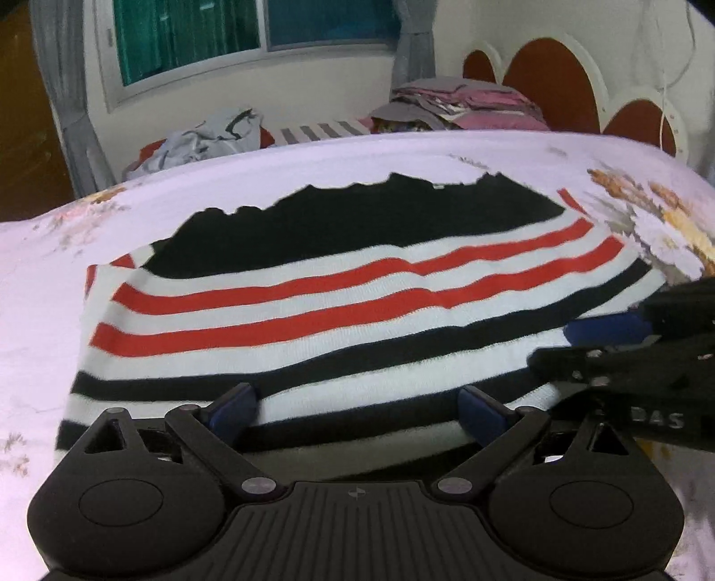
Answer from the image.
What's the distance from my viewpoint to point (536, 312)?
a: 327 mm
b: 186 mm
Answer:
b
Camera distance of point (405, 128)?
a: 4110 mm
b: 2159 mm
c: 1134 mm
Answer:
c
What distance is point (430, 36) from the camera at?
a: 2330 mm
b: 1387 mm
Answer:
b
State how much farther from the camera point (236, 310) is than point (241, 364).
a: 8 mm
b: 29 mm
c: 15 mm
Answer:
b
How far from the camera would you say point (264, 84) is?
a: 754 mm
b: 2592 mm
c: 1398 mm
d: 4807 mm
Answer:
c
Estimate how far from the lens point (458, 44) is.
a: 1458 mm
b: 792 mm
Answer:
a
